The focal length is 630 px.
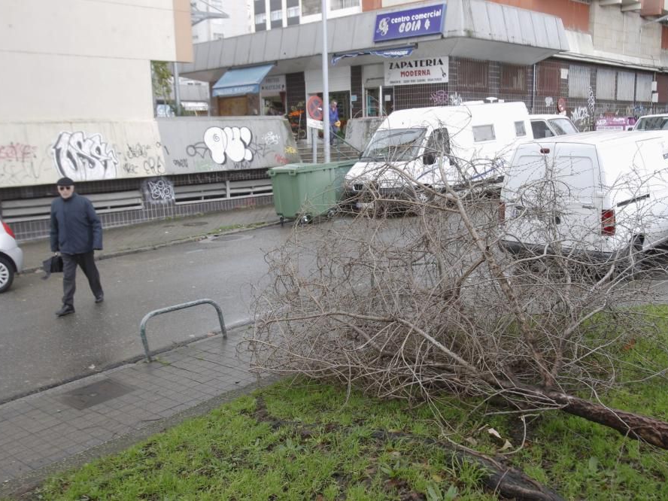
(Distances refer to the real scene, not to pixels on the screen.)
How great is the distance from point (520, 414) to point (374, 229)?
1737 millimetres

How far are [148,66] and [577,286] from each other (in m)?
13.8

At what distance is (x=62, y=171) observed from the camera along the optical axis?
14073mm

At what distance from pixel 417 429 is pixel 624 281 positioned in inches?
83.7

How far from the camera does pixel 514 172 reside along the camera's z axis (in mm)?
7022

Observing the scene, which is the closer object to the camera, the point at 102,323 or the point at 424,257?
the point at 424,257

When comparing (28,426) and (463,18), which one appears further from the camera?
(463,18)

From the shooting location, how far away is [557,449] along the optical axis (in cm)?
387

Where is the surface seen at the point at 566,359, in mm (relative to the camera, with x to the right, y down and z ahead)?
(1639, 773, 4426)

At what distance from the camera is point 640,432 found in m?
3.60

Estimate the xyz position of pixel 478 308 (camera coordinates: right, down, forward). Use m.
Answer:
(1.05, 0.42, 4.57)

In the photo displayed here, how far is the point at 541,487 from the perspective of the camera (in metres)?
3.37

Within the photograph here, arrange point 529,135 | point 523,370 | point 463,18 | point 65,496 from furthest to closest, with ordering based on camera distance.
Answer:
point 463,18
point 529,135
point 523,370
point 65,496

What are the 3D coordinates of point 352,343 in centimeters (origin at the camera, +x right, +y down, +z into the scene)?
(14, 72, 490)

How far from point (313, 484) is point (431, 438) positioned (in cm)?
85

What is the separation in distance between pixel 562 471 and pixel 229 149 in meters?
14.4

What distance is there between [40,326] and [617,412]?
680 centimetres

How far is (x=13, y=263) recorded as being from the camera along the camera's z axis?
10004mm

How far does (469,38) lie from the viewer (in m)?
20.1

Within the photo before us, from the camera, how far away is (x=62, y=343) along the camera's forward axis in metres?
7.19

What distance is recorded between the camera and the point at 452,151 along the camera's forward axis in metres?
5.68

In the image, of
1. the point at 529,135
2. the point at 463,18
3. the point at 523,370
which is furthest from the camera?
the point at 463,18
